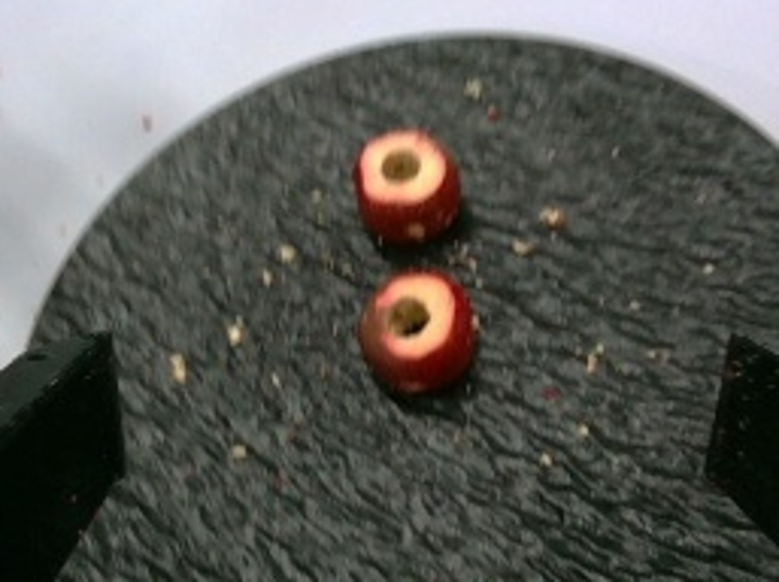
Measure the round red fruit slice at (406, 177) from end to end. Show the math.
Physical size ≈ 3.1 cm
Edges: (406, 131), (406, 240)
Apparent size = 240 − 131 = 109 px
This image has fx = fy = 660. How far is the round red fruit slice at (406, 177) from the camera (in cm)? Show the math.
Depth = focal length × physical size ÷ apparent size = 660 × 3.1 ÷ 109 = 18.8 cm
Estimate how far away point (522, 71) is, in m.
0.202
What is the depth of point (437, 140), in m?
0.204
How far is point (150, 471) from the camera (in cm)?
16.8
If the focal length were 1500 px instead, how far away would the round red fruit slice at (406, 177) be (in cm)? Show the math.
Depth = focal length × physical size ÷ apparent size = 1500 × 3.1 ÷ 109 = 42.7 cm
